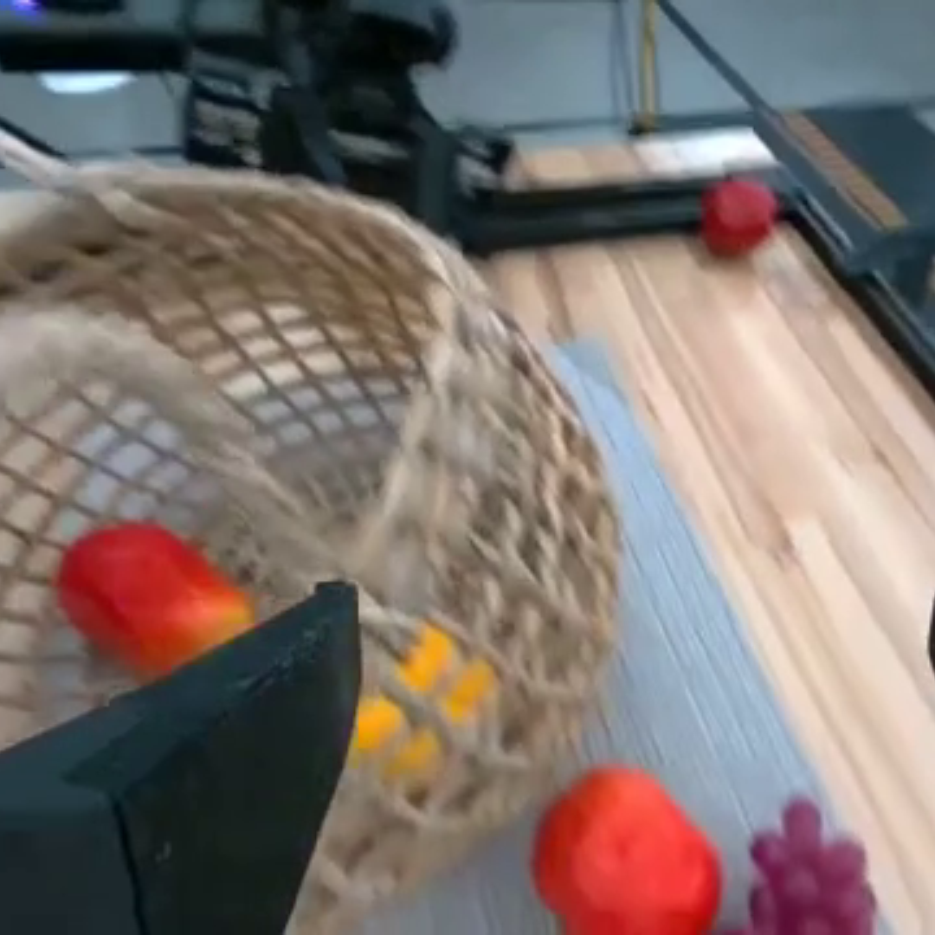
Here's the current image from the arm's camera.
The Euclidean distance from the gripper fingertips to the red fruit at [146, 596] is 34.6 centimetres.
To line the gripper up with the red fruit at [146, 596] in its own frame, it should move 20.9 centimetres left and 13.1 centimetres down.
